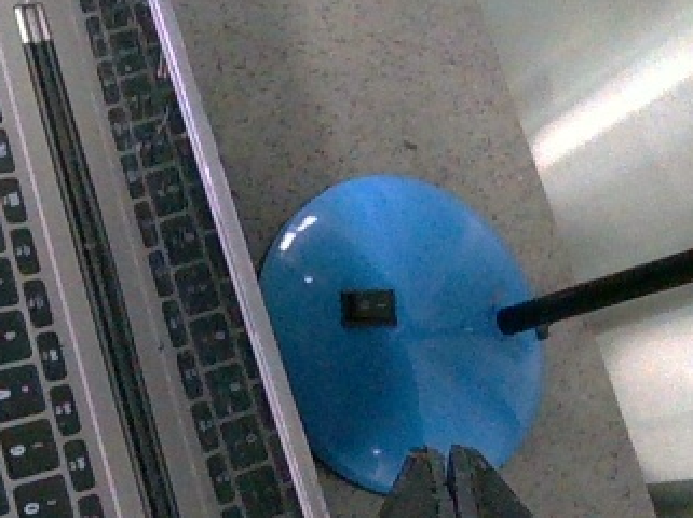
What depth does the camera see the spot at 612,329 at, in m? 0.437 metres.
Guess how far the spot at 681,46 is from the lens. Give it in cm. Close to 36.9 centimetres.
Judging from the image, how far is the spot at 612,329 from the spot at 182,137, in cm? The distance is about 35.3 centimetres.
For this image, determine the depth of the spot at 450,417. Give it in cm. The camera is 34.9 centimetres from the spot at 450,417.
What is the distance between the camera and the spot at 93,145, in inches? 12.9 inches, roughly.
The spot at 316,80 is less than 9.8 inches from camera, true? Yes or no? no
